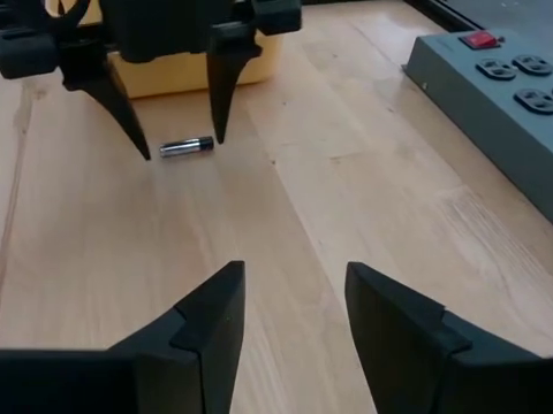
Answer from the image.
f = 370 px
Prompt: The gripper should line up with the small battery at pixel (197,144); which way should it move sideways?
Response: Left

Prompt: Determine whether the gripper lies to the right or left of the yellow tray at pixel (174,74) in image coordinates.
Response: Right

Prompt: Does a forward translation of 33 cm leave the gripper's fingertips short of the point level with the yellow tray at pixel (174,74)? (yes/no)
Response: No

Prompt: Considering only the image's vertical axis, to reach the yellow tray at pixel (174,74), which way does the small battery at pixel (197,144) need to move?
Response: Up

